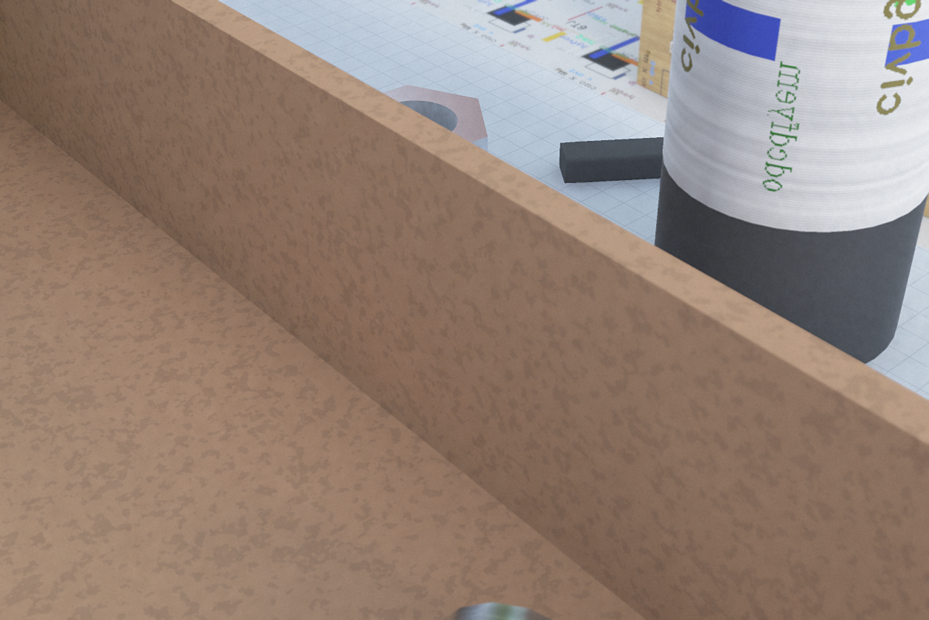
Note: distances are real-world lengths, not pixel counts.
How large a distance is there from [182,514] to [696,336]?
4.64 inches

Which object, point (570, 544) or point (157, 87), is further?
point (157, 87)

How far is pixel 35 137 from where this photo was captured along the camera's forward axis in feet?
1.277

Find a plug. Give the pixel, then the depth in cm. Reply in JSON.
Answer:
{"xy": [611, 160], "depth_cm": 36.7}

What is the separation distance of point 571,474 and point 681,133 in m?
0.087

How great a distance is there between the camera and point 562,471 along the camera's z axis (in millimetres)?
242

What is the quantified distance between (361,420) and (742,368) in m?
0.113

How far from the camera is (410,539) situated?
10.11 inches

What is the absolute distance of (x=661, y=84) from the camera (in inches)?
79.28

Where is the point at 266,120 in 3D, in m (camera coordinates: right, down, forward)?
(-0.042, -0.040, 0.278)

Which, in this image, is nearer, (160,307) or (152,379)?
(152,379)

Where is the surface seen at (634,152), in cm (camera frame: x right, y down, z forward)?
(4.8, -4.4, 36.9)

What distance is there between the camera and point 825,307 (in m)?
0.289

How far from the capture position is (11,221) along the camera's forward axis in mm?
352

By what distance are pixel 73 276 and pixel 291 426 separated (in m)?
0.084

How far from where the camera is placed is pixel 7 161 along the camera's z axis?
378mm

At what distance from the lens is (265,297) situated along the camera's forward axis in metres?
0.313

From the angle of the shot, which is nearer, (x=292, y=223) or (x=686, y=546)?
(x=686, y=546)
